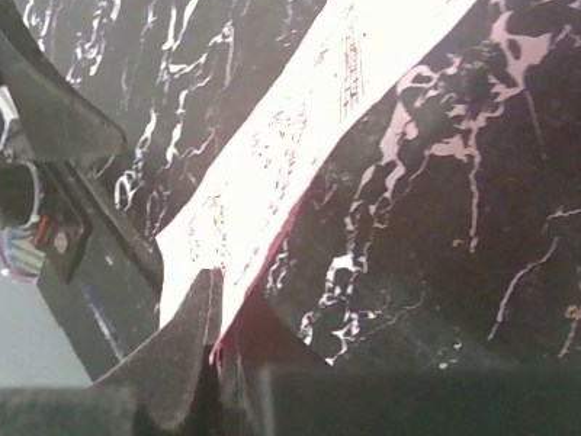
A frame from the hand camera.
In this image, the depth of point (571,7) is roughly 25.8 cm.
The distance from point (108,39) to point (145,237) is 17.2 cm.
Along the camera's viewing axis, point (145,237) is 47.4 cm out.
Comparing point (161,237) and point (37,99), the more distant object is point (161,237).
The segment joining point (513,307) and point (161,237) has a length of 25.6 cm.
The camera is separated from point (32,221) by 59.0 cm.
